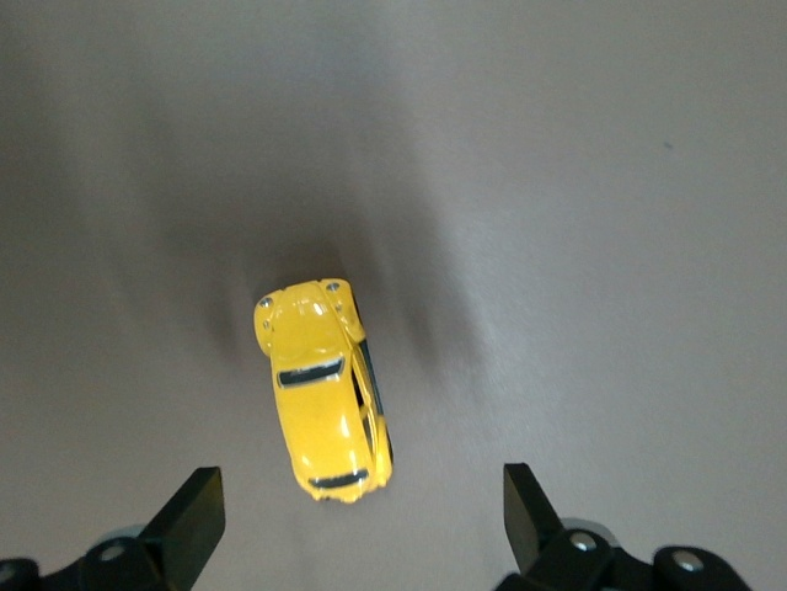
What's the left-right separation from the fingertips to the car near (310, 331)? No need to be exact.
Left: 2 centimetres.

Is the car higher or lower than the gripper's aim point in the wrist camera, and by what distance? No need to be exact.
Up: 4 centimetres.

